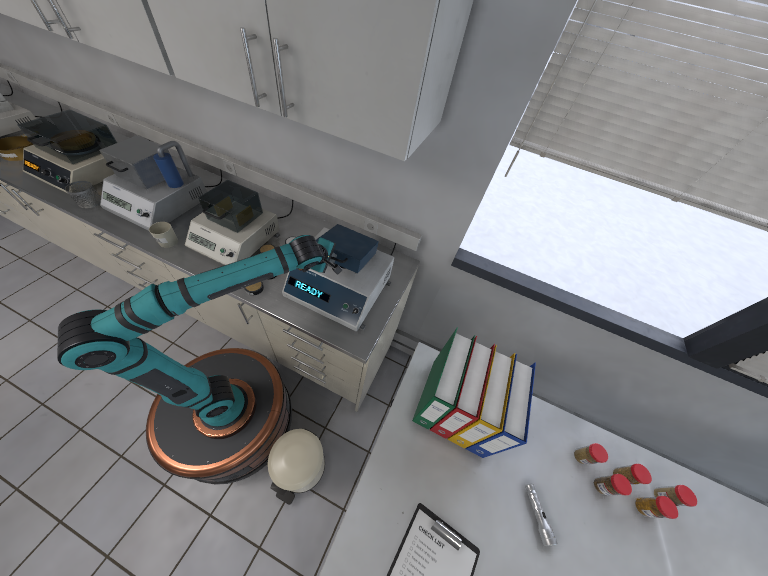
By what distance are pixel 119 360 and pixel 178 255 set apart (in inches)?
28.00

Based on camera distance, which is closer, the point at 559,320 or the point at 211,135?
the point at 559,320

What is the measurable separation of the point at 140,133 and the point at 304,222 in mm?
1130

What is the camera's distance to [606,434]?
1.187 meters

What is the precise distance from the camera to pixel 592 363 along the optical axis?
146.4 centimetres

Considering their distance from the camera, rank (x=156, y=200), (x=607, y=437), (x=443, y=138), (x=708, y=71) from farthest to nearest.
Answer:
(x=156, y=200) > (x=607, y=437) > (x=443, y=138) > (x=708, y=71)

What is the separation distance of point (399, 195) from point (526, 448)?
1154 mm

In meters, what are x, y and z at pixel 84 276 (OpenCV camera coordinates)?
(-2.276, -0.087, 2.156)

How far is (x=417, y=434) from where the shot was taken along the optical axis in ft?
3.576

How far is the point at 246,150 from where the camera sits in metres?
1.444

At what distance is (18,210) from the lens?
6.169 ft

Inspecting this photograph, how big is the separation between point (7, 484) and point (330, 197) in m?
2.145

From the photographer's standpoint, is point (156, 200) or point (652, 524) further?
point (156, 200)

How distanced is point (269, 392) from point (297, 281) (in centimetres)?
64.1

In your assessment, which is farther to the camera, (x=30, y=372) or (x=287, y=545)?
(x=30, y=372)

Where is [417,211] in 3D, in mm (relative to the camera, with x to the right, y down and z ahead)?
(150, -341, 1267)

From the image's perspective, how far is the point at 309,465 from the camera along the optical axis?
1304mm

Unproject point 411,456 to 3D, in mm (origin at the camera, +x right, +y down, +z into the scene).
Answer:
(101, 619, 1042)

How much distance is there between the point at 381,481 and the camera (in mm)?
984

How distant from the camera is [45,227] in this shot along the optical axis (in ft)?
6.211

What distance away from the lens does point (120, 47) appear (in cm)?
91.0

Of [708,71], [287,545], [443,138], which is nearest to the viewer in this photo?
[708,71]

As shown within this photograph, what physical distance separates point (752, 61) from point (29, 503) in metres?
3.064
